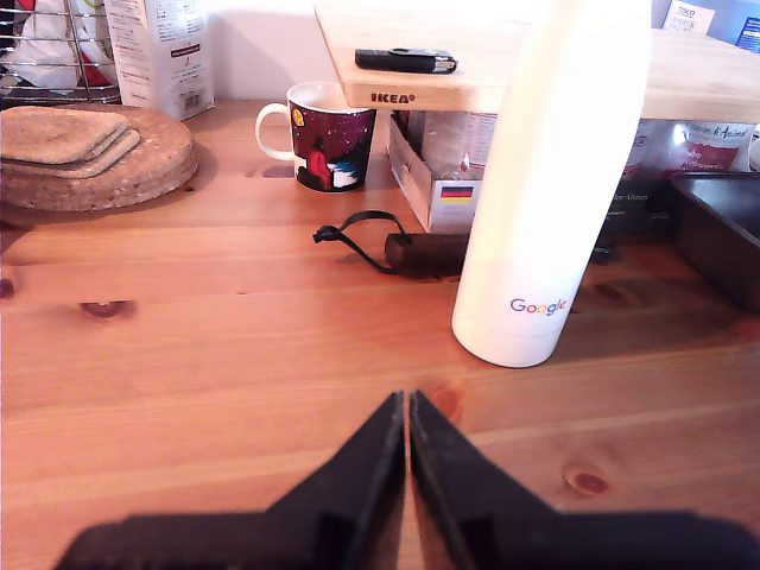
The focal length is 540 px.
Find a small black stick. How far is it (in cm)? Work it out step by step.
Pixel: (405, 59)
Opposite edges: (355, 58), (456, 62)
Size in pixels = √((456 - 355)² + (62 - 58)²) = 101 px
True size ≈ 7.0 cm
Distance from the camera = focal length × true size / size in pixels = 540 × 7.0 / 101 = 37.4 cm
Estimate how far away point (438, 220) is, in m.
0.460
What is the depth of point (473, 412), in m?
0.312
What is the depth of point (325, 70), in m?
0.714
